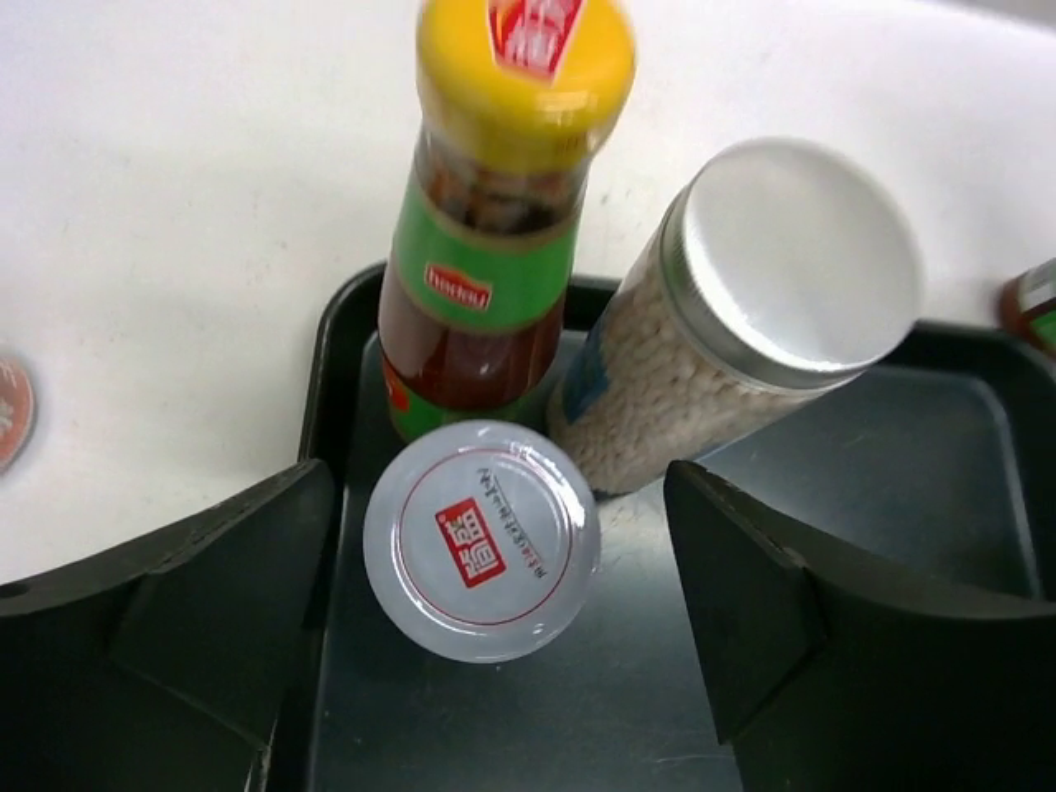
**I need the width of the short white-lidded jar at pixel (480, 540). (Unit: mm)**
60 mm wide.

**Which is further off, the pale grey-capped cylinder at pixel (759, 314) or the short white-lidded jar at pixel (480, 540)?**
I think the short white-lidded jar.

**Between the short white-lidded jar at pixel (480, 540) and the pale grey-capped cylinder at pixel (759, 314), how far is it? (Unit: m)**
That's roughly 0.085 m.

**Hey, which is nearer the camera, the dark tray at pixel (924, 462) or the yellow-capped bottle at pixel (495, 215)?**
The yellow-capped bottle is in front.

